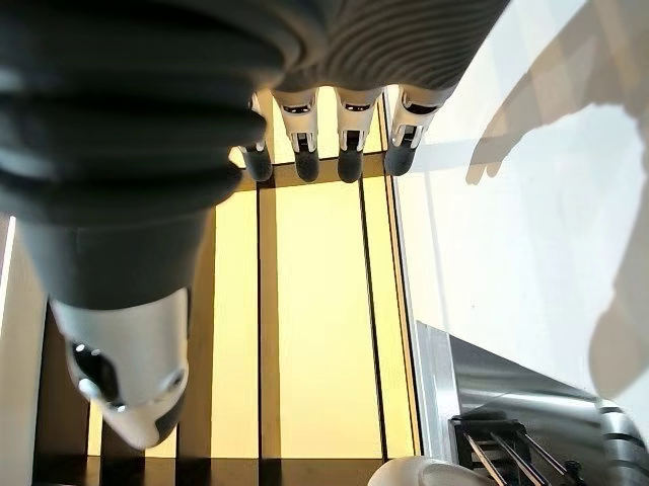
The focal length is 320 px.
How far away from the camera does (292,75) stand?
8.0 cm

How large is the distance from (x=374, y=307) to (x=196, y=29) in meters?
0.696

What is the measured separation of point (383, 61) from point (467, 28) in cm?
1.8

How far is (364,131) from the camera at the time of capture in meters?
0.145

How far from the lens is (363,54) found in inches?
2.83

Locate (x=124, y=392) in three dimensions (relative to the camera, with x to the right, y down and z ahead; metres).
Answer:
(-0.037, 0.027, 0.064)

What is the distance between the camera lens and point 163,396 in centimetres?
6.9

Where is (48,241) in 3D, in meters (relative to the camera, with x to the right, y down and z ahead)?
(-0.041, -0.003, 0.050)

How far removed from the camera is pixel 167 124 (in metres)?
0.051

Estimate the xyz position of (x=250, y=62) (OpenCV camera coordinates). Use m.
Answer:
(-0.010, -0.033, 0.054)

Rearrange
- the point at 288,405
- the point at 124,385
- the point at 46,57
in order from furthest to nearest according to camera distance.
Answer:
the point at 288,405 > the point at 124,385 > the point at 46,57

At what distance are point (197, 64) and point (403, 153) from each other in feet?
0.370

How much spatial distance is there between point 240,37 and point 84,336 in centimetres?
5.7

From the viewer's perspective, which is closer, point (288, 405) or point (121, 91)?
point (121, 91)

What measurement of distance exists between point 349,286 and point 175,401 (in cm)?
67.5

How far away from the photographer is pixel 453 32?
6.9 cm

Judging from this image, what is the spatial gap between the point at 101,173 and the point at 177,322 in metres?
0.032

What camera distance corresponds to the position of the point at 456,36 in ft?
0.232

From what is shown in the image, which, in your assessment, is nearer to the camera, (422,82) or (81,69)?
(81,69)

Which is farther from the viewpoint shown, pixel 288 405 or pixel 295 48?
pixel 288 405

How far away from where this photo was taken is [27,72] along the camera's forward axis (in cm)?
4.2

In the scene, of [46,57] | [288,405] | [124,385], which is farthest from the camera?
[288,405]

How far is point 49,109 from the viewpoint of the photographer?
43 millimetres
